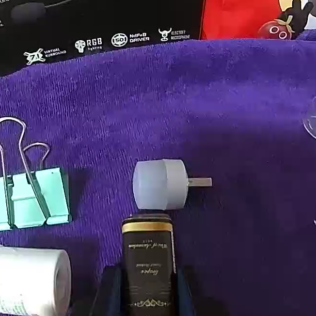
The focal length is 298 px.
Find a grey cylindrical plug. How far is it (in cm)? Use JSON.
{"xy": [158, 185], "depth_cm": 12.8}
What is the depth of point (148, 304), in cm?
11.3
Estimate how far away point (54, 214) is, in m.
0.14
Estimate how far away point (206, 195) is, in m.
0.15
